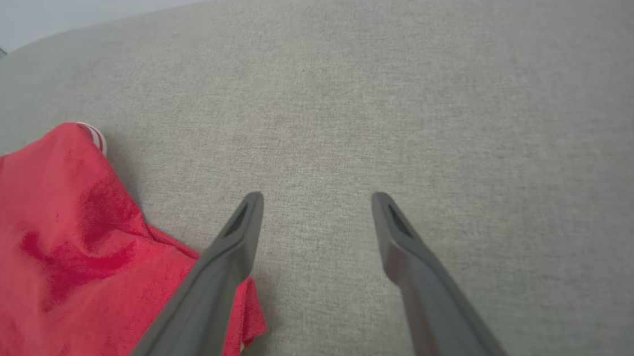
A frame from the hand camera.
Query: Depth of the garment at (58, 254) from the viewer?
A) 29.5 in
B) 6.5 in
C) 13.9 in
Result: B
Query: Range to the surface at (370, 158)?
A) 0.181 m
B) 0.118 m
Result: A
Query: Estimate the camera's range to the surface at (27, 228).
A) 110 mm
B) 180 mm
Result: B
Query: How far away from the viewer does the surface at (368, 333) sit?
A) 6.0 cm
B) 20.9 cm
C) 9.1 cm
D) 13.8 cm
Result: D
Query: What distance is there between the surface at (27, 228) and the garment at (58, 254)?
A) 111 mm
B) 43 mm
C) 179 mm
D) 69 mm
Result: B
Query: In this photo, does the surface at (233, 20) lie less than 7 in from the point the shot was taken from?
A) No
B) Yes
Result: A
